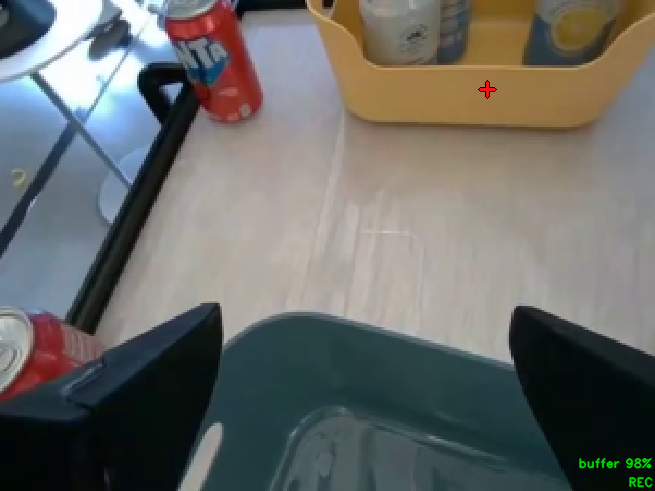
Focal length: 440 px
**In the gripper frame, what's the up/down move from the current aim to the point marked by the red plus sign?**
up: 0.056 m

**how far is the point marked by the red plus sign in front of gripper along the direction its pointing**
~0.290 m

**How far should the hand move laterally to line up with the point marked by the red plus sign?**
right: 0.132 m

